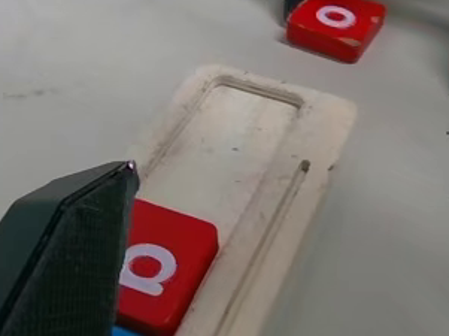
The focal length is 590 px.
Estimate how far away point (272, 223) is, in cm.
16.3
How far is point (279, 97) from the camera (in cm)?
20.1
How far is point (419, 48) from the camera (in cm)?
23.0
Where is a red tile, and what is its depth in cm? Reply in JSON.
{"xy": [175, 245], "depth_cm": 14.9}
